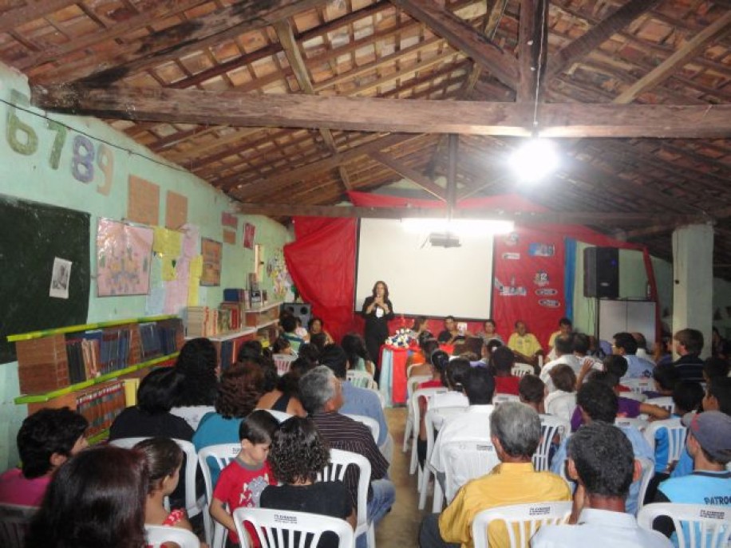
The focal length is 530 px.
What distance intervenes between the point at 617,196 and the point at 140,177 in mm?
6676

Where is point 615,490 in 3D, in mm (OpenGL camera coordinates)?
(769, -667, -1626)

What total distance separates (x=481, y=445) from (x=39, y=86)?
11.0 ft

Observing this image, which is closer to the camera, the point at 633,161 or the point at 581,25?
the point at 581,25

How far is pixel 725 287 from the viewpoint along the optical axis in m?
10.8

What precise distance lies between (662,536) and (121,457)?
58.9 inches

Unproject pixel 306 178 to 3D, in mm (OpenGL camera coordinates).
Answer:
(-901, 1452, -8023)

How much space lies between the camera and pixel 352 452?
239cm

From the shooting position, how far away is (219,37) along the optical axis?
3.32 m

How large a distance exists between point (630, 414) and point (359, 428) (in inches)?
82.0

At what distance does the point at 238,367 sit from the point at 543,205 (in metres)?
8.46

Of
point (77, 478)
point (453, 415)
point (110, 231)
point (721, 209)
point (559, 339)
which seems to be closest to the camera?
point (77, 478)

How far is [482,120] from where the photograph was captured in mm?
3629

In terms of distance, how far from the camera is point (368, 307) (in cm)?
823

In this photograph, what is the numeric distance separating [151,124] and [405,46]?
7.87 ft

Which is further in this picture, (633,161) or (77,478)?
(633,161)

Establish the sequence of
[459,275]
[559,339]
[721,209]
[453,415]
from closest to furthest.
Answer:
1. [453,415]
2. [559,339]
3. [721,209]
4. [459,275]

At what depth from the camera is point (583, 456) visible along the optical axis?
5.53 ft

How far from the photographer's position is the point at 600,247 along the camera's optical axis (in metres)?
8.66

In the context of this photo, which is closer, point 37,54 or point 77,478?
point 77,478

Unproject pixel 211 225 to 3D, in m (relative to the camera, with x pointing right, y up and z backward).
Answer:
(-1.89, 0.60, -6.52)

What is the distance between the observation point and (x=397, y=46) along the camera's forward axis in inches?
192

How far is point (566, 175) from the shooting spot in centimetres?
802
